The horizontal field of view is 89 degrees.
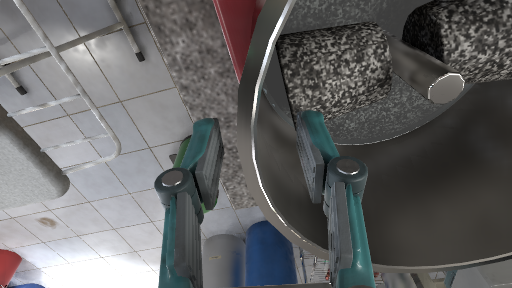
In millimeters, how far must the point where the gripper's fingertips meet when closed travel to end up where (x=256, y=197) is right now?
34

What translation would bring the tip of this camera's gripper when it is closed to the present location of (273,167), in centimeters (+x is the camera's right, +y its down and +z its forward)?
(1.1, 1.5, 5.6)

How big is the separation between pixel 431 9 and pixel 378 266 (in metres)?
0.200

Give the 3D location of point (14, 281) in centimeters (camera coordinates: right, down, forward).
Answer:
(-213.4, 121.5, 230.9)

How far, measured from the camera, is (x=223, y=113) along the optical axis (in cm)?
40.4

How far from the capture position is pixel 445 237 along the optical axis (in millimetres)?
218

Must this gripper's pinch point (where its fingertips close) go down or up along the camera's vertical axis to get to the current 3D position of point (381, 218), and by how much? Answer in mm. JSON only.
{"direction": "down", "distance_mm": 66}

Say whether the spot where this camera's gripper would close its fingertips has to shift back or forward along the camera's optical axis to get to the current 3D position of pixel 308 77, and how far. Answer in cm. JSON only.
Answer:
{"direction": "forward", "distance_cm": 6.1}

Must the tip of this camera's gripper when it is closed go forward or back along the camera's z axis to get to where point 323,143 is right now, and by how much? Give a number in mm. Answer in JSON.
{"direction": "back", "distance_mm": 23}

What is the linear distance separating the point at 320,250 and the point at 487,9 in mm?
206

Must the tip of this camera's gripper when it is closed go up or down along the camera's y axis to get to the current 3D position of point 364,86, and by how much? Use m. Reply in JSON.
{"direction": "up", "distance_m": 0.047}

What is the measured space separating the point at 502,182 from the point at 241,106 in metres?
0.249

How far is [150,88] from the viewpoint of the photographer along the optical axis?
4.167 feet

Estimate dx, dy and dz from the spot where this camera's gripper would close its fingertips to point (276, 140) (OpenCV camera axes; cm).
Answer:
(1.7, -0.5, 10.6)

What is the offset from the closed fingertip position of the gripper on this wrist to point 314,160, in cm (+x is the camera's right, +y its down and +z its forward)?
(2.2, 0.5, -3.0)

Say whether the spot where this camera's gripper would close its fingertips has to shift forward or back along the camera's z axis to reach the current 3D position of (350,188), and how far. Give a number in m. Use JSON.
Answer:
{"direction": "back", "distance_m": 0.043}

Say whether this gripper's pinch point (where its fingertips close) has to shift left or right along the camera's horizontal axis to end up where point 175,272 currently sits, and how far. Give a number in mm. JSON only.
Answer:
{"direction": "left", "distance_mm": 25}

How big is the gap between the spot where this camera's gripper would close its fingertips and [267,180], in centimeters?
3.1

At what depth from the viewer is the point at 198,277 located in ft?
0.280

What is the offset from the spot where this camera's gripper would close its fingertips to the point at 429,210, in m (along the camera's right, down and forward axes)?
(0.158, 0.059, 0.104)
